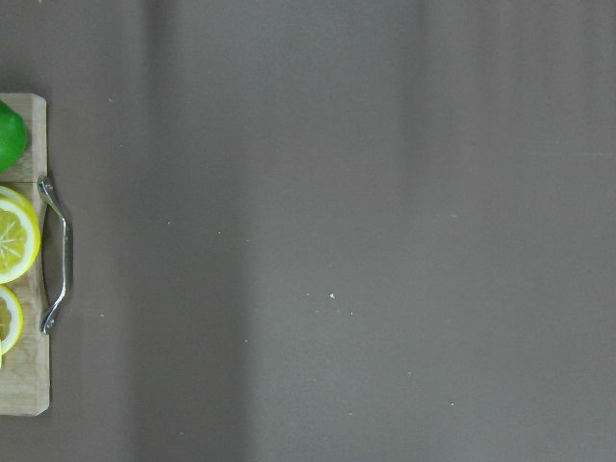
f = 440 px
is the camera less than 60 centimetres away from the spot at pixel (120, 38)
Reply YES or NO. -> YES
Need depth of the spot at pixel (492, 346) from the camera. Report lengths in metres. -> 0.335 metres
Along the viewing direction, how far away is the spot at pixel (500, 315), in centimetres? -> 33.4 centimetres
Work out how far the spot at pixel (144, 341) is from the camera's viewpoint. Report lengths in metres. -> 0.341 metres
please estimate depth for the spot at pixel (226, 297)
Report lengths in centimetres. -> 33.8 centimetres
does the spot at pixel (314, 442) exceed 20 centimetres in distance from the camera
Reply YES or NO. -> YES
